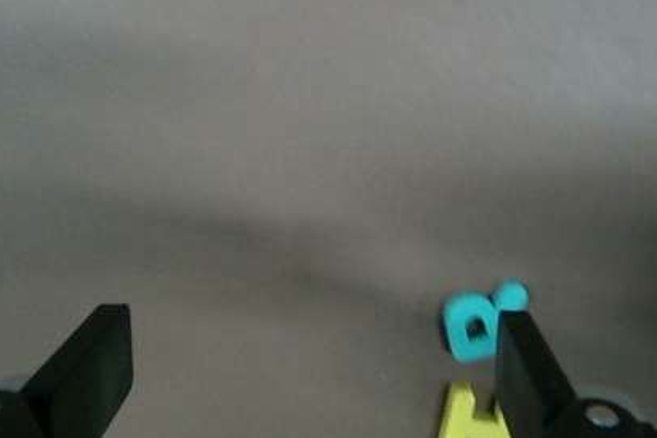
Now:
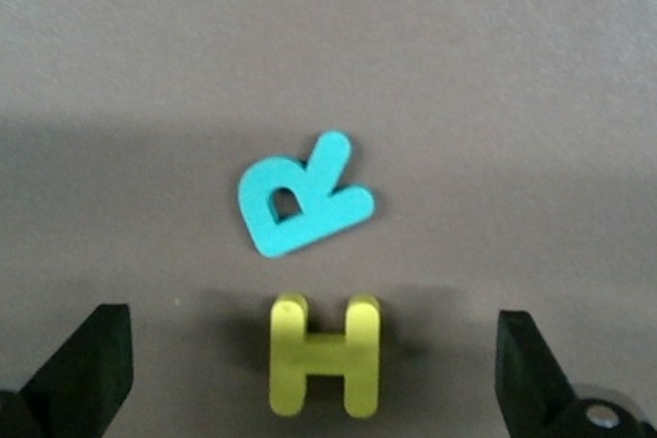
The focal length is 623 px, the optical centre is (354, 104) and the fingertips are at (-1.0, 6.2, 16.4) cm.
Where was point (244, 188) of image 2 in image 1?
[452, 314]
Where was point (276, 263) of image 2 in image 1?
[465, 367]
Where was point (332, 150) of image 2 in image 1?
[511, 292]
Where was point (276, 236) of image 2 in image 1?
[468, 349]
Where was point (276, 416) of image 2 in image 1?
out of view
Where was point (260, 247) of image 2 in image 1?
[455, 355]
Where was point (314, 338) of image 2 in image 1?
[477, 415]
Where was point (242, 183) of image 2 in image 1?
[452, 310]
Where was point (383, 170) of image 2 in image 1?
[543, 308]
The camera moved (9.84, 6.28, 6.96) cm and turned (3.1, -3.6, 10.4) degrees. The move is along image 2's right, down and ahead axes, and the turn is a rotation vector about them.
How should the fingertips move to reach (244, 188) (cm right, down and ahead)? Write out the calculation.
Same point in image 1: (452, 314)
Lens distortion: small
Without the rotation = (452, 314) rotated by (-3.1, 3.6, -10.4) degrees = (536, 330)
Shift in x = 536 − 244 = 292 px
Pixels from centre = 536 − 354 = 182 px
Depth = (focal length × move right − pixels from centre × move ahead) ÷ shift = (623 × 9.84 − 182 × 6.96) ÷ 292 = (6130.32 − 1266.72) ÷ 292 = 4863.6 ÷ 292 = 16.7 cm
Right of the camera = (x − centre x) × depth ÷ focal length = (244 − 354) × 16.7 ÷ 623 = -2.9 cm
Down from the camera = (y − centre y) × depth ÷ focal length = (188 − 104) × 16.7 ÷ 623 = 2.3 cm
From the fingertips = (right, down, depth) − fingertips = (-2.9, 2.3, 16.7) − (-1.0, 6.2, 16.4) = (-1.9, -3.9, 0.3) cm
Between the fingers? no
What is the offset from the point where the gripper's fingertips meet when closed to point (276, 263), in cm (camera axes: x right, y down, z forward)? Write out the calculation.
Same point in image 1: (465, 367)
Lens distortion: small
Without the rotation = (465, 367) rotated by (-3.1, 3.6, -10.4) degrees = (560, 383)
Shift in x = 560 − 276 = 284 px
Pixels from centre = 560 − 354 = 206 px
Depth = (focal length × move right − pixels from centre × move ahead) ÷ shift = (623 × 9.84 − 206 × 6.96) ÷ 284 = (6130.32 − 1433.76) ÷ 284 = 4696.56 ÷ 284 = 16.5 cm
Right of the camera = (x − centre x) × depth ÷ focal length = (276 − 354) × 16.5 ÷ 623 = -2.1 cm
Down from the camera = (y − centre y) × depth ÷ focal length = (263 − 104) × 16.5 ÷ 623 = 4.2 cm
From the fingertips = (right, down, depth) − fingertips = (-2.1, 4.2, 16.5) − (-1.0, 6.2, 16.4) = (-1.1, -2.0, 0.1) cm
Between the fingers? no
